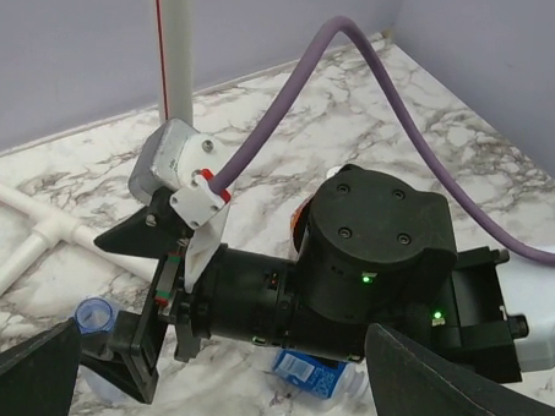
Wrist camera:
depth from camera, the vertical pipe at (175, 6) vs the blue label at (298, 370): closer
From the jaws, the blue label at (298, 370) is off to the right as seen in the photo.
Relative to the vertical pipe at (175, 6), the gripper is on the right.
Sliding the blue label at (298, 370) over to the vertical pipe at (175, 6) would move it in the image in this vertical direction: up.
